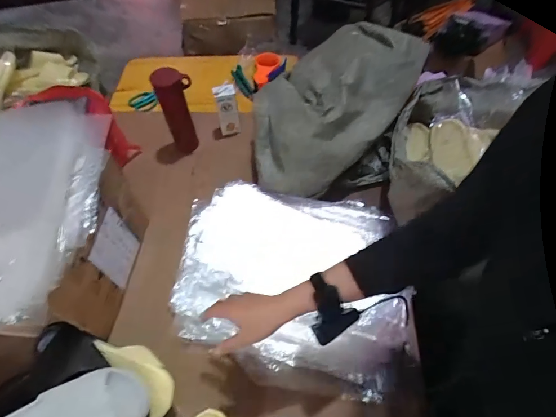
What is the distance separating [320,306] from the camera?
19.43 inches

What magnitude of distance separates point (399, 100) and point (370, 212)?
0.874ft

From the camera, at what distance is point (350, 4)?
5.121 ft

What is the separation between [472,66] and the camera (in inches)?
65.56

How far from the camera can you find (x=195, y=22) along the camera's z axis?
5.105ft

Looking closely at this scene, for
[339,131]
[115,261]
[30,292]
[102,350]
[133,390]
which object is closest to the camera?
[30,292]

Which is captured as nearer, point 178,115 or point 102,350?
point 102,350

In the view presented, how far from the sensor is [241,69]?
1.07m

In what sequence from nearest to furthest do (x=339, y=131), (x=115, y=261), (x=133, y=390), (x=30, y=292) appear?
1. (x=30, y=292)
2. (x=133, y=390)
3. (x=115, y=261)
4. (x=339, y=131)

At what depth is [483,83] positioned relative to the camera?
2.663 ft

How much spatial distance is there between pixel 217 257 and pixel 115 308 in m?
0.21

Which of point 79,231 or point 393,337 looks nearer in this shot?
point 79,231

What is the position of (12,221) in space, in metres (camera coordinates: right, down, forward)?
(-0.423, 0.021, 0.554)

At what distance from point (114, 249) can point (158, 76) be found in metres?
0.37

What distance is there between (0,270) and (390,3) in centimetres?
202.4

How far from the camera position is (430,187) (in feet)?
1.94

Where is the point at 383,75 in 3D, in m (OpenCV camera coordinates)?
(0.231, -0.291, 0.761)

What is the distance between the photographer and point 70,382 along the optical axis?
0.53 metres

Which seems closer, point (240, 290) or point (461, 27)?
point (240, 290)

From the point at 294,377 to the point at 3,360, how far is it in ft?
1.67

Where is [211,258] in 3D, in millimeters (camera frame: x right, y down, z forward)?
(-131, 99, 684)

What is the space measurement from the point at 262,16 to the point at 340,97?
3.372 feet

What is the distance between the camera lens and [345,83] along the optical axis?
73.8 centimetres
